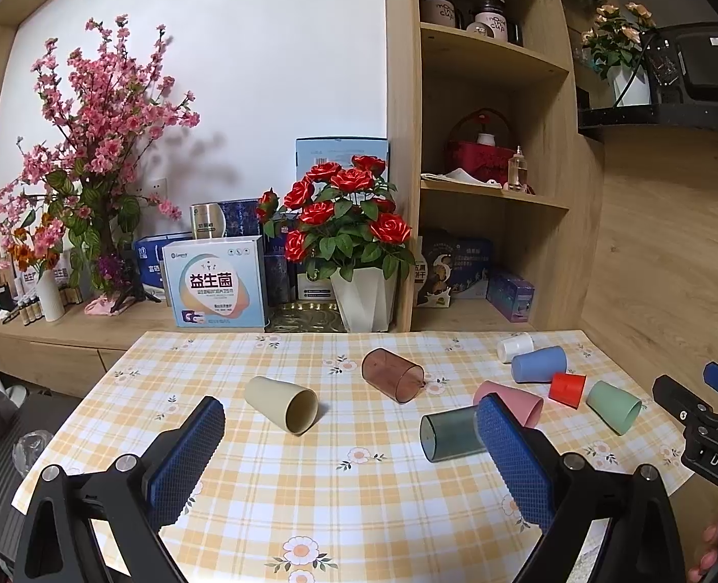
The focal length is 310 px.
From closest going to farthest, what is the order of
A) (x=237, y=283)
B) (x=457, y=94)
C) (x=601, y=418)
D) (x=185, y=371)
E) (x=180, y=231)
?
(x=601, y=418)
(x=185, y=371)
(x=237, y=283)
(x=457, y=94)
(x=180, y=231)

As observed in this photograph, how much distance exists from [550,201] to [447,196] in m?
0.384

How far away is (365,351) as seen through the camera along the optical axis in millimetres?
664

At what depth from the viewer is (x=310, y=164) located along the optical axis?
86.1 centimetres

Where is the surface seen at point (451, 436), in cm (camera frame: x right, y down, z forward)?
(12.1, 18.6, 36.3)

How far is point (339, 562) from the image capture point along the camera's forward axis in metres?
0.239

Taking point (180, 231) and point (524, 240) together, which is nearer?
point (524, 240)

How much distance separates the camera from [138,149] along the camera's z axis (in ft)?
2.739

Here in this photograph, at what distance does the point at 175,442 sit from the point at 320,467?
1.161 feet

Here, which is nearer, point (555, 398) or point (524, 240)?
point (555, 398)

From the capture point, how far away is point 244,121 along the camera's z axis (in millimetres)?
876

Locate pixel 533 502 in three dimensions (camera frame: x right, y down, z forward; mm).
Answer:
(49, 57, 62)

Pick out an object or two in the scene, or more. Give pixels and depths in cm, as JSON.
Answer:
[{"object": "white cup", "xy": [515, 346], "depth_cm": 59.9}, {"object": "checked tablecloth", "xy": [352, 502], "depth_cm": 31.9}, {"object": "pink cup", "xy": [519, 400], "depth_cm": 40.6}, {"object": "small red cup", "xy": [567, 389], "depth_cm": 45.9}, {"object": "cream cup", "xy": [281, 405], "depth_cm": 40.4}, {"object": "blue cup", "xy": [537, 364], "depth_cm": 52.5}]

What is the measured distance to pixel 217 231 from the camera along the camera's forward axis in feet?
2.692

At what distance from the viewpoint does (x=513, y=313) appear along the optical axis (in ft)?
2.803

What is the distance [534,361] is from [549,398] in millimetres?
81

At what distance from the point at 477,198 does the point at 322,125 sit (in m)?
0.563

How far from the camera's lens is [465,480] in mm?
346
